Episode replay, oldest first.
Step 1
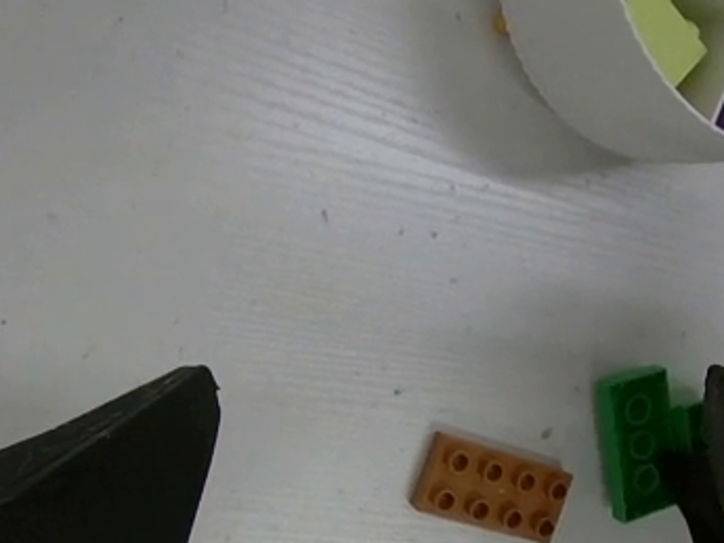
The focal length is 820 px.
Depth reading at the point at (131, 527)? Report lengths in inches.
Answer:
4.8
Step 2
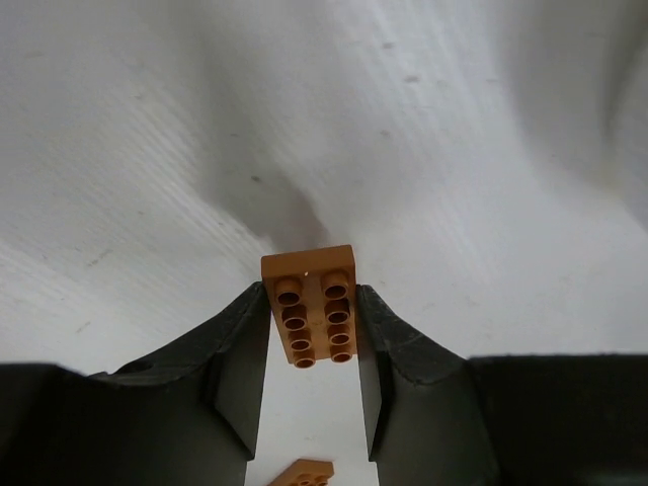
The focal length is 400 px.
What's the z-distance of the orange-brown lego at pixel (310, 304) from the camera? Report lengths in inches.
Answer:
5.6
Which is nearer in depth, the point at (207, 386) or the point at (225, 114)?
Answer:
point at (207, 386)
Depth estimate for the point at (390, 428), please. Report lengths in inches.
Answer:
2.5
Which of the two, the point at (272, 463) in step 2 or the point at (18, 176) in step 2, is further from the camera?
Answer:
point at (272, 463) in step 2
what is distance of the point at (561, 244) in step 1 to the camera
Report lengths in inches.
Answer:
13.4
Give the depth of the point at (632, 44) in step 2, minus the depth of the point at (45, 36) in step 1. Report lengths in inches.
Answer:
-5.8
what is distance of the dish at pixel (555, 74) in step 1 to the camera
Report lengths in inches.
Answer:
11.1
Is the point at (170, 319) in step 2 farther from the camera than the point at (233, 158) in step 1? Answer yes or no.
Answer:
No.
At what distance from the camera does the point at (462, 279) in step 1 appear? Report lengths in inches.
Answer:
12.9
